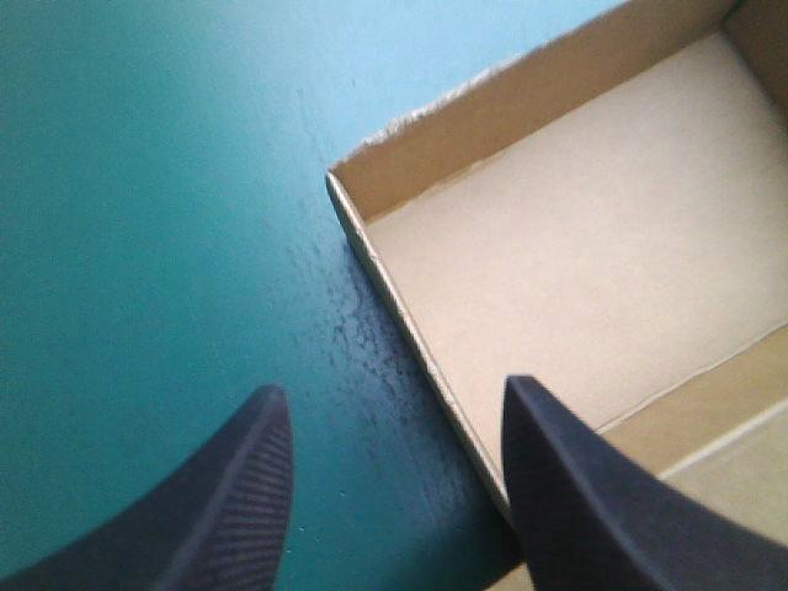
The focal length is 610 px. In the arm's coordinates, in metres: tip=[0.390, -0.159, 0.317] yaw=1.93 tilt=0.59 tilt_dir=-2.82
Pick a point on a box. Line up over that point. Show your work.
Box: at (570, 224)
Where the gripper would land: (385, 411)
Gap right in the picture ≈ 0.120 m
Gap up in the picture ≈ 0.111 m
Picture right, in the arm's axes = (cos(yaw), sin(yaw)) = (cos(1.93), sin(1.93)) = (-0.352, 0.936)
Picture up, in the arm's axes = (-sin(yaw), cos(yaw)) = (-0.936, -0.352)
Move = gap right * picture right + gap up * picture up = 0.120 * (-0.352, 0.936) + 0.111 * (-0.936, -0.352) = (-0.146, 0.073) m
Target = tip + move = (0.390, -0.159) + (-0.146, 0.073) = (0.244, -0.086) m
Distance to move = sqrt((-0.146)^2 + 0.073^2) = 0.163 m
Lined up already (within 0.02 m)? 0.163 >= 0.02, so no
